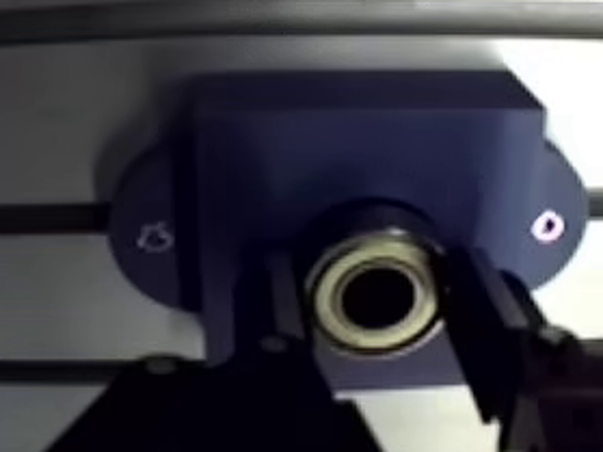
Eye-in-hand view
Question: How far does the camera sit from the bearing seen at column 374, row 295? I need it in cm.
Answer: 17.8cm or so.

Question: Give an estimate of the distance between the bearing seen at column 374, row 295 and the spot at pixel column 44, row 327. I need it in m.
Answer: Just about 0.095m.

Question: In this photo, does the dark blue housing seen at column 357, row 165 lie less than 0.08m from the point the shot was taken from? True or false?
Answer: False.

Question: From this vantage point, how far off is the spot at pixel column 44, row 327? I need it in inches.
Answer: 8.5in from the camera.

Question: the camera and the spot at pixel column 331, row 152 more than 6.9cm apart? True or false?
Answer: True.

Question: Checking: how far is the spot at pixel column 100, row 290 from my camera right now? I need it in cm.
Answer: The depth is 21.3cm.

